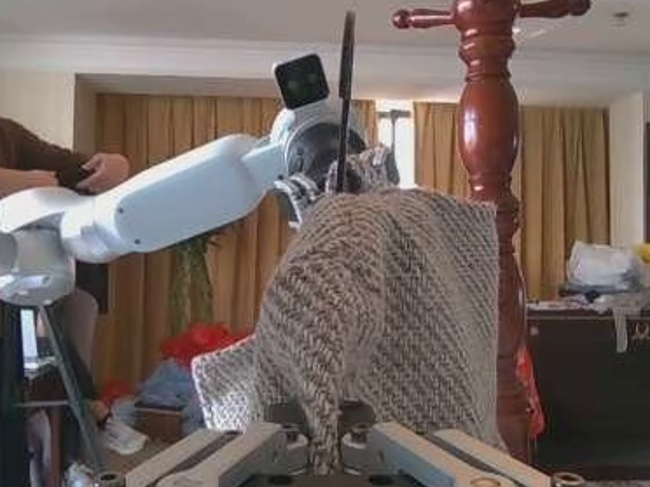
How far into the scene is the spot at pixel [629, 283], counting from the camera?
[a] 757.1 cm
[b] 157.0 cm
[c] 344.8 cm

c

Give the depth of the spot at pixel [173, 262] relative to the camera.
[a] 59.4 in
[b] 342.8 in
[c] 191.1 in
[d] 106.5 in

c

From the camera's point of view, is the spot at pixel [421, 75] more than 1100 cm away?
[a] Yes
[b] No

b

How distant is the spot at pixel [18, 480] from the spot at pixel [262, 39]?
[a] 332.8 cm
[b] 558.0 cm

a

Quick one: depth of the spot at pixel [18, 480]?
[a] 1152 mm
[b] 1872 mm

b

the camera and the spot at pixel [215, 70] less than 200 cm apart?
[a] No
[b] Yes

a

